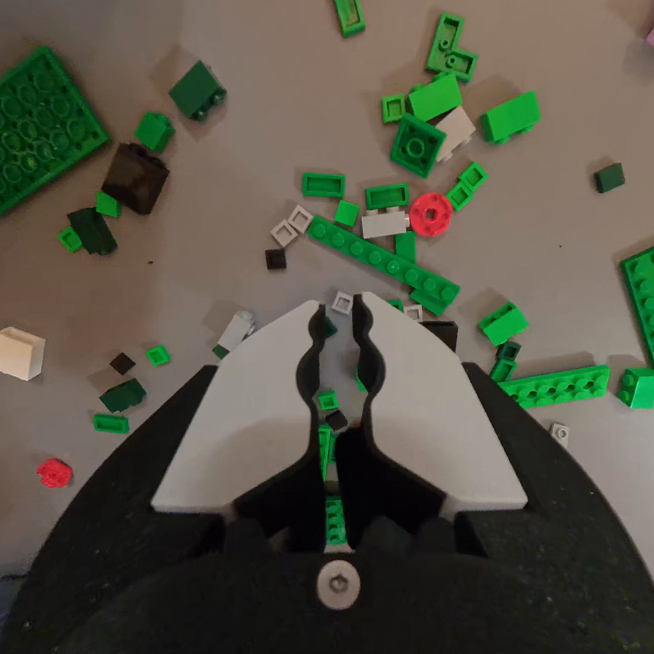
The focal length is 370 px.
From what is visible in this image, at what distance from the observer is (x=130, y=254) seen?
6.28 inches

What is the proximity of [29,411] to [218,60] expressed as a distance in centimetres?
18.6

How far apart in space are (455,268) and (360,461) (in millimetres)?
104

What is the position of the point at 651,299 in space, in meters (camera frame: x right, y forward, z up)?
(0.131, 0.142, 0.011)

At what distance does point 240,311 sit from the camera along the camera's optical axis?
16.0 centimetres

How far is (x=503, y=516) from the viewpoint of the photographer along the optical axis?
0.060 metres

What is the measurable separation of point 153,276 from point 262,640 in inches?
5.81

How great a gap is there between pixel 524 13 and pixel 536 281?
0.300 feet

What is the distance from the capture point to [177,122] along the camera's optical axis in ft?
0.459

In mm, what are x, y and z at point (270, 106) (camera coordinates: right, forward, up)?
(-20, 135, 80)

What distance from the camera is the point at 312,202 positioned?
0.146 metres

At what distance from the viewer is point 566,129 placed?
0.129 m

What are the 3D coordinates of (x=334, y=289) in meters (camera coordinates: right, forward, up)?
(0.003, 0.158, 0.016)

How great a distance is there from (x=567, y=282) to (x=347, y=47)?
12.2 centimetres

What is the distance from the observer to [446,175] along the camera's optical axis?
138mm

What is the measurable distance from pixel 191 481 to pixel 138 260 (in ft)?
0.397

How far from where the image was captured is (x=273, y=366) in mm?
95

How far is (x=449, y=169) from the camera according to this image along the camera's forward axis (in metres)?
0.137
